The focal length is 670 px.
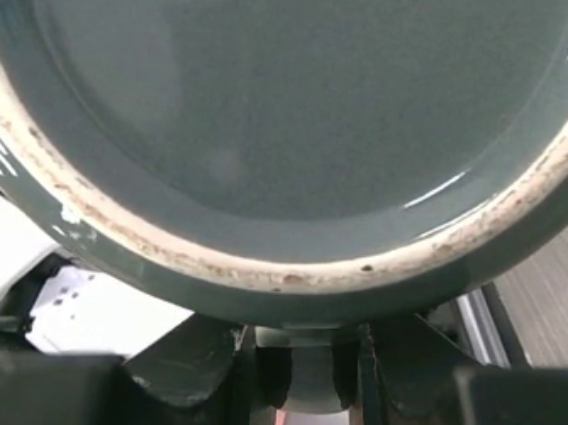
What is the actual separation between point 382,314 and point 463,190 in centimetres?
1.9

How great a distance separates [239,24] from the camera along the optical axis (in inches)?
2.80

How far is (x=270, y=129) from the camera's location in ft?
0.245

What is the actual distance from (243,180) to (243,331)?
2.9 cm

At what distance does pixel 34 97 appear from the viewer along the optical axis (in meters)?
0.074

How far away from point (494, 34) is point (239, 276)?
0.039m

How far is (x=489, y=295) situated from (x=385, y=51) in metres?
0.435

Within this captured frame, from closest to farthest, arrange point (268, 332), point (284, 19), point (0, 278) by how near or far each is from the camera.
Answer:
point (284, 19) < point (268, 332) < point (0, 278)

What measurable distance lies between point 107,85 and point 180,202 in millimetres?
15

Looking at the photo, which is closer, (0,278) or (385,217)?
(385,217)

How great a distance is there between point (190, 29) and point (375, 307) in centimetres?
3.8

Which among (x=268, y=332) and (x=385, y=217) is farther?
(x=268, y=332)

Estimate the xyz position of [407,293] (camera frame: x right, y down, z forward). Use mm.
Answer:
(15, 10, 78)

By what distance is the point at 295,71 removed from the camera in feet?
0.237

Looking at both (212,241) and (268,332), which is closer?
(212,241)

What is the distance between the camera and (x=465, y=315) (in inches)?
19.18

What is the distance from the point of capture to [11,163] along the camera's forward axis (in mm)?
75

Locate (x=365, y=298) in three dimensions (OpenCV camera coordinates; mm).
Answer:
(10, 10, 77)

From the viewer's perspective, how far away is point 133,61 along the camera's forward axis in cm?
7.4

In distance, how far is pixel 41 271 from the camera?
0.525 metres

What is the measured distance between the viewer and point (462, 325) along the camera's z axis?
484mm

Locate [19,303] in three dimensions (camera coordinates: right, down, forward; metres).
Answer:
(-0.198, 0.068, 0.514)

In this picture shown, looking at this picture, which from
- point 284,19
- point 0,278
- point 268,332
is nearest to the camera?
point 284,19
